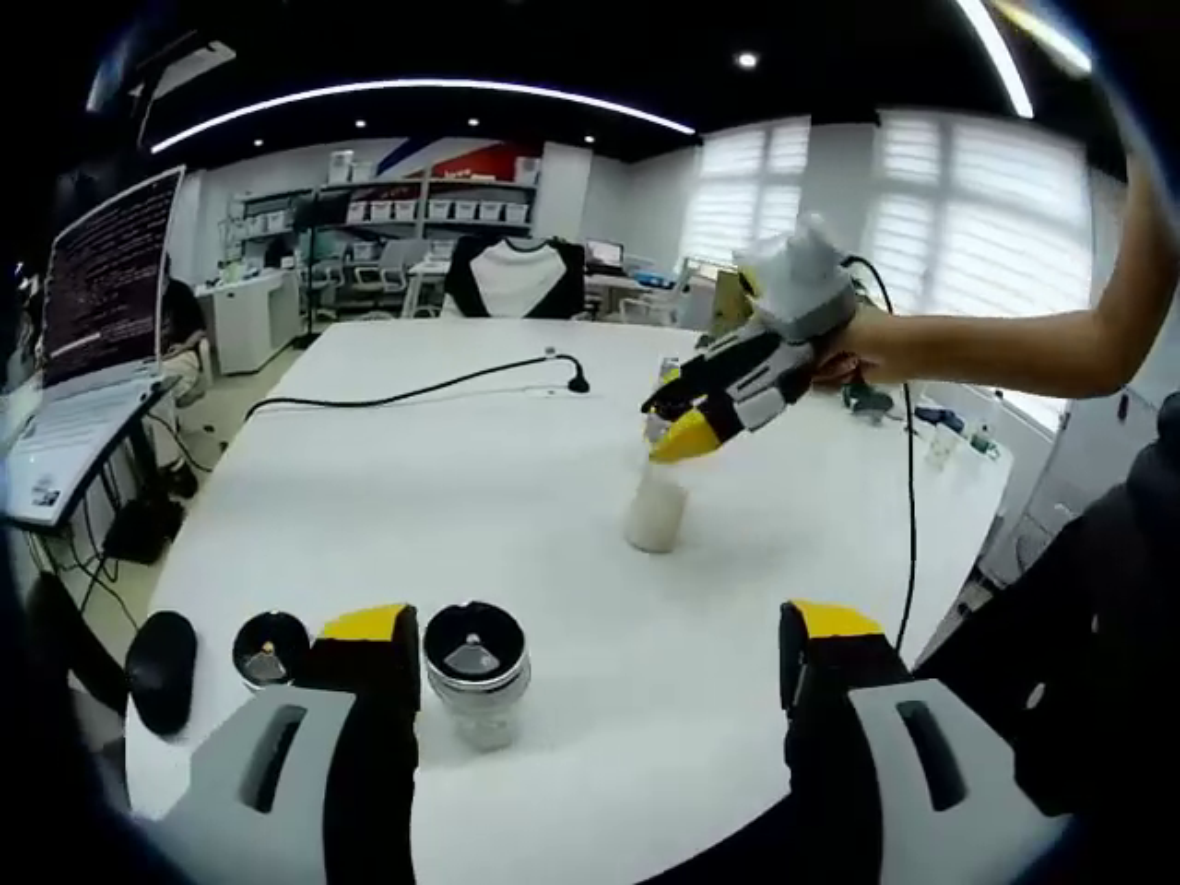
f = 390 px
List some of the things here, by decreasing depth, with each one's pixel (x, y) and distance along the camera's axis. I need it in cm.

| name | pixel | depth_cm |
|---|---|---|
| white storage bin | [437, 209] | 389.2 |
| white storage bin | [380, 211] | 361.2 |
| white storage bin | [360, 170] | 326.9 |
| laptop | [603, 257] | 323.2 |
| white storage bin | [340, 161] | 300.1 |
| black round lid | [487, 625] | 14.2 |

